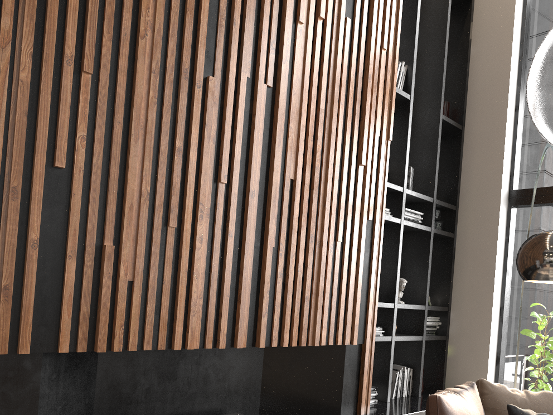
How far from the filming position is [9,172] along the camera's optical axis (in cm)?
212

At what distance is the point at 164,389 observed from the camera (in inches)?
118

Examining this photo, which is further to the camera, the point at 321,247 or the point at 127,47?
the point at 321,247

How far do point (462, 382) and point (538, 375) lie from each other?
2.21 ft

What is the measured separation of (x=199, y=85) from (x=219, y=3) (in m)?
0.52

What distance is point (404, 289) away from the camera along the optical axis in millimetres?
4743

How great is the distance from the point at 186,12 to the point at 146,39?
1.06 ft

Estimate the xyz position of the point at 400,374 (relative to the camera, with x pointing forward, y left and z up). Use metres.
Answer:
(4.35, -1.15, -1.53)

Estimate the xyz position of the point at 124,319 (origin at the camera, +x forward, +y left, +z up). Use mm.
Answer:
(2396, 763, -560)

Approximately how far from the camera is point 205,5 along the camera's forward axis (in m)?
2.86

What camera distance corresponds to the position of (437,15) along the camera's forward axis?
5086 millimetres

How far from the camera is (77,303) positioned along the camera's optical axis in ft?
7.39

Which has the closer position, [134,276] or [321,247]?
[134,276]

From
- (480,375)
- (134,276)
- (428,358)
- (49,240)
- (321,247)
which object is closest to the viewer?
(49,240)

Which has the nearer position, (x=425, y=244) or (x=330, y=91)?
(x=330, y=91)

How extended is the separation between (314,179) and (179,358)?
1.49 m

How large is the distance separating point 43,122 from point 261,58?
1.38 meters

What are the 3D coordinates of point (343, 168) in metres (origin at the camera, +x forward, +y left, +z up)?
(3.58, -0.48, 0.27)

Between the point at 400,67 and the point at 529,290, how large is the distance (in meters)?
2.41

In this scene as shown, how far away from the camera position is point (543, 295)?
4.49 meters

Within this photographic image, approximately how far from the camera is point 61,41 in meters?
2.34

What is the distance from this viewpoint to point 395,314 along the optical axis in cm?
420

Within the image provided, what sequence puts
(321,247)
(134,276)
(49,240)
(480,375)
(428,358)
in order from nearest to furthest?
1. (49,240)
2. (134,276)
3. (321,247)
4. (480,375)
5. (428,358)
